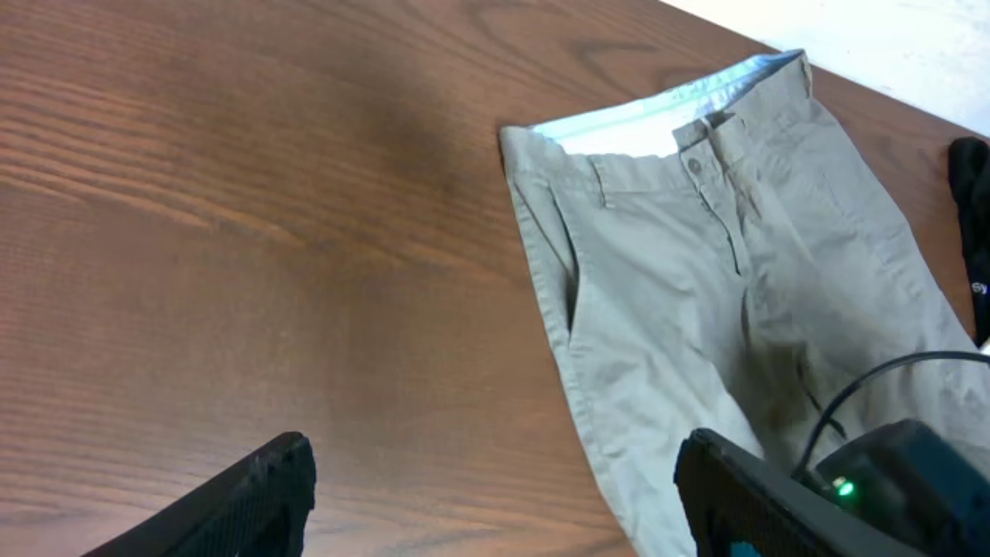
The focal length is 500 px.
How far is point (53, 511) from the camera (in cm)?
28.1
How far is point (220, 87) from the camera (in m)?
0.37
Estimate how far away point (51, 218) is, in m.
0.31
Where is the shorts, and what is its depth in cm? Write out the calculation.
Position in the image: (733, 283)
Edges: (618, 107), (802, 445)
Size in pixels = √((802 − 618)² + (445 − 107)²) = 385 px
True size ≈ 36.7 cm
Distance from the camera = focal length × true size / size in pixels = 500 × 36.7 / 385 = 47.7 cm
